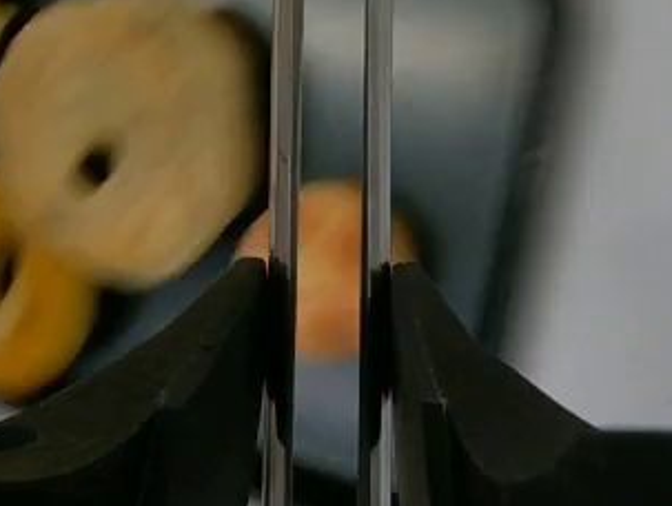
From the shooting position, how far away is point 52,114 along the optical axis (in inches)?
12.92

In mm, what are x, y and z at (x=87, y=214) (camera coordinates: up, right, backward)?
(15, -94, -334)

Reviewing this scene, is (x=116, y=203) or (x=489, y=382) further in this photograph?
(x=116, y=203)

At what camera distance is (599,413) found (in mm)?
323

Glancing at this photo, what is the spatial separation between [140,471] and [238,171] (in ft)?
0.900

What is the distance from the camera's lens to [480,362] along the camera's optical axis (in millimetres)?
99

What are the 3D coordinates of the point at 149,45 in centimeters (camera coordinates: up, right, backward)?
(7.5, -6.8, -31.2)

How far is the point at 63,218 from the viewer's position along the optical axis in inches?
13.11

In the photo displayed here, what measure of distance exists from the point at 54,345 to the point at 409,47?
0.626 feet

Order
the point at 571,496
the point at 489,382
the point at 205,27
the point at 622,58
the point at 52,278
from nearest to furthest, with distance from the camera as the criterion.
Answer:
the point at 571,496
the point at 489,382
the point at 622,58
the point at 205,27
the point at 52,278

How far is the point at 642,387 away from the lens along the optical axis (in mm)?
316

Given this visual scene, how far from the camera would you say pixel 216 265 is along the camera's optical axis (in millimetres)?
367

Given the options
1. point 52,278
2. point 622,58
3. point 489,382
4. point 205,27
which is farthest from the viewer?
point 52,278

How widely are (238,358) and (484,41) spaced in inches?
8.94

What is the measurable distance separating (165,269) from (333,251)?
2.85 inches

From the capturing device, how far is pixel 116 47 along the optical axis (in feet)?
1.022

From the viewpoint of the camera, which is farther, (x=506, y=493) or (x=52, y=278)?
(x=52, y=278)

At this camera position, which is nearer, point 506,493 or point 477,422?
point 506,493

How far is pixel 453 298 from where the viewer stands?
0.334 meters

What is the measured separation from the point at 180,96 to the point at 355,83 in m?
0.068

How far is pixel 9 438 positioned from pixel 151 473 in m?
0.014

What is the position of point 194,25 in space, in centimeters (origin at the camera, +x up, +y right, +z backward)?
(8.6, -5.3, -32.3)

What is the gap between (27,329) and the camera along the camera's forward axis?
364 millimetres
